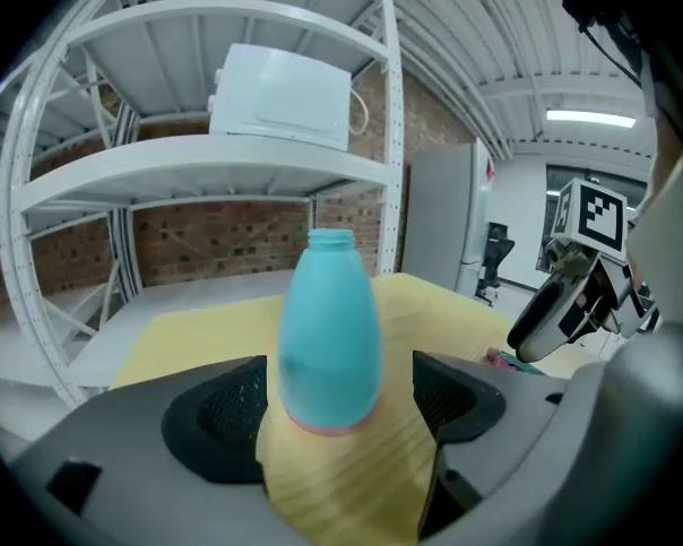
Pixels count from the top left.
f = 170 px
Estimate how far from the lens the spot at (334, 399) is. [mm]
about 98 mm
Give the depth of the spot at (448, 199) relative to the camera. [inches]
about 40.9 in
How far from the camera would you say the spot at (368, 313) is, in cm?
about 10.3 cm
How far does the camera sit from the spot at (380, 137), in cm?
about 111.3 cm
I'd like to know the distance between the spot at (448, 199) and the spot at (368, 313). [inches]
about 51.5 in
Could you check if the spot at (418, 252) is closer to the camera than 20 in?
nope
